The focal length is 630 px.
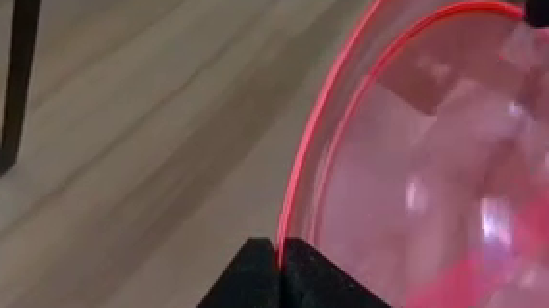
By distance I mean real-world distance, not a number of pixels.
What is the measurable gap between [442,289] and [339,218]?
0.113ft

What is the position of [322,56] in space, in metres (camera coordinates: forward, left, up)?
(0.384, -0.028, 0.059)

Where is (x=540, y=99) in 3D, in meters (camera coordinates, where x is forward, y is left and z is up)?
(0.166, -0.068, 0.014)

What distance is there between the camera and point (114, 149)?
294 mm

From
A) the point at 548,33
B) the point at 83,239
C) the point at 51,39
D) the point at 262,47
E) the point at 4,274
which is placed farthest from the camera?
the point at 262,47

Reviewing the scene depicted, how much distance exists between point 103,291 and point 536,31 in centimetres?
19.0

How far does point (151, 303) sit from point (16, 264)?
2.30 inches

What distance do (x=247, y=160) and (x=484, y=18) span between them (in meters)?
0.183

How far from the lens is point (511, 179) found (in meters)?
0.164

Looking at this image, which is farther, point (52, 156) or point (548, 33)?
point (52, 156)

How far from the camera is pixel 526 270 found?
0.540 ft

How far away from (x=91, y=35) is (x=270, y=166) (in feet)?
0.382

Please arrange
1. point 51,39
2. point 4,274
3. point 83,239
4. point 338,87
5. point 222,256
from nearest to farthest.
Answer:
point 338,87 < point 4,274 < point 83,239 < point 222,256 < point 51,39

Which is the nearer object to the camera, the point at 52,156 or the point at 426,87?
the point at 426,87

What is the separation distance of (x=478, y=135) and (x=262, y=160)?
17.6cm

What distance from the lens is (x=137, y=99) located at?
314 mm

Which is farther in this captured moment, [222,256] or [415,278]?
[222,256]

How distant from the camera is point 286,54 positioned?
0.371 m

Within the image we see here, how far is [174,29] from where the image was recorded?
0.348 meters

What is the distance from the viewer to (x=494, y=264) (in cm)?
16.0

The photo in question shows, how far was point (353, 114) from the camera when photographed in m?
0.137

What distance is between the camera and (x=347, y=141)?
0.452ft

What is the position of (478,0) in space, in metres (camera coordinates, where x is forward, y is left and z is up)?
(0.151, -0.048, 0.036)
